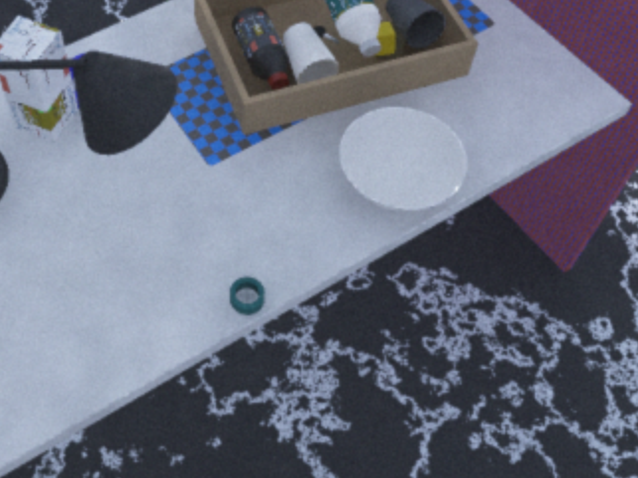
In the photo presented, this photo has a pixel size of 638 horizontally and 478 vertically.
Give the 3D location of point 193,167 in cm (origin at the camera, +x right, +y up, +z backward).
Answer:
(-18.9, 10.9, -131.0)

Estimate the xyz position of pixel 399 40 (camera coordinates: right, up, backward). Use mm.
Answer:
(130, 326, -1442)

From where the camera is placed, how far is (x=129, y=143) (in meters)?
1.018

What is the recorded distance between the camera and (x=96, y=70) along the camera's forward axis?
0.985 metres

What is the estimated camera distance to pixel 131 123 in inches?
39.73

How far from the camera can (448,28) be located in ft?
4.692

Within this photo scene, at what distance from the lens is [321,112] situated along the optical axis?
1.375 m

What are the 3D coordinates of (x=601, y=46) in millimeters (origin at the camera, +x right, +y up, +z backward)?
(485, 340, -1590)

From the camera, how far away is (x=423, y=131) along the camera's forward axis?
1.347 metres

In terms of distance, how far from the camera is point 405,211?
1.255 metres

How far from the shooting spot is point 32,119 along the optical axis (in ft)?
4.193

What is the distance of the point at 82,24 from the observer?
229.6 cm
